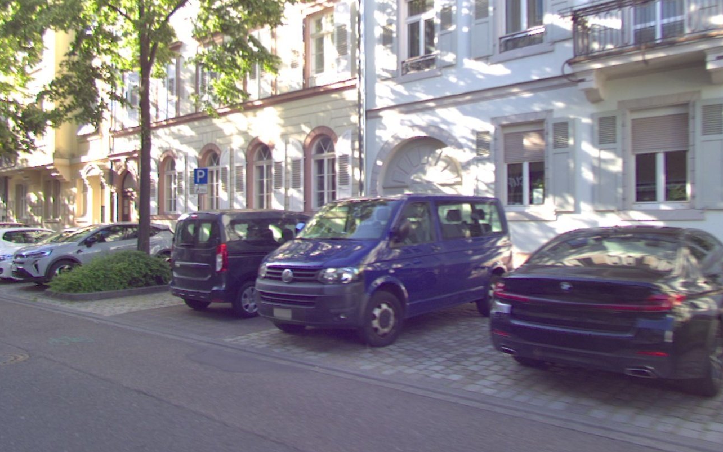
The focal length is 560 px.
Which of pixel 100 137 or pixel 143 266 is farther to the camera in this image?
pixel 100 137

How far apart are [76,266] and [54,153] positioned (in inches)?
595

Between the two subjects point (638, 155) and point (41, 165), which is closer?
point (638, 155)

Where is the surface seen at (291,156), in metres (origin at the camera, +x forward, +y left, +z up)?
(16.69, 2.08, 2.01)

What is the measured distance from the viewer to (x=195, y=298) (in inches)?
360

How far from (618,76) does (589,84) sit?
0.83 m

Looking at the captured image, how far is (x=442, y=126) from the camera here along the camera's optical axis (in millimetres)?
13499

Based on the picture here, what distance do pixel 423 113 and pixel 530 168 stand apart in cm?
298

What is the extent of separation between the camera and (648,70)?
10.7 metres

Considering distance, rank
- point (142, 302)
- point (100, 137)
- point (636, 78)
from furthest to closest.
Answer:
1. point (100, 137)
2. point (142, 302)
3. point (636, 78)

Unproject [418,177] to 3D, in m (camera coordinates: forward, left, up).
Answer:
(14.30, -1.43, 1.20)

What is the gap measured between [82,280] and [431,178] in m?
8.34

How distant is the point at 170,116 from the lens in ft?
68.6

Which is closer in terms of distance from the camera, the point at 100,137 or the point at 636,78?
the point at 636,78

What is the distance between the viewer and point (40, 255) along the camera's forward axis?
1307 centimetres

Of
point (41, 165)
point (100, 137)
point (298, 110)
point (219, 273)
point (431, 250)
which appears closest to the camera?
point (431, 250)

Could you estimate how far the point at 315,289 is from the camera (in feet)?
21.6

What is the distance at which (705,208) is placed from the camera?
10.2 meters

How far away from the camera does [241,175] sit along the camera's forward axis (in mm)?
18221

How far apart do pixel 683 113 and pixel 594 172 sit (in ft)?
5.95

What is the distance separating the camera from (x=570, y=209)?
38.1ft

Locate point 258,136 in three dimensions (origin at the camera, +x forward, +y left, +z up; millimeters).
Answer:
(17766, 3315, 2764)

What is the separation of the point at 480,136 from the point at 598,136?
2573 millimetres
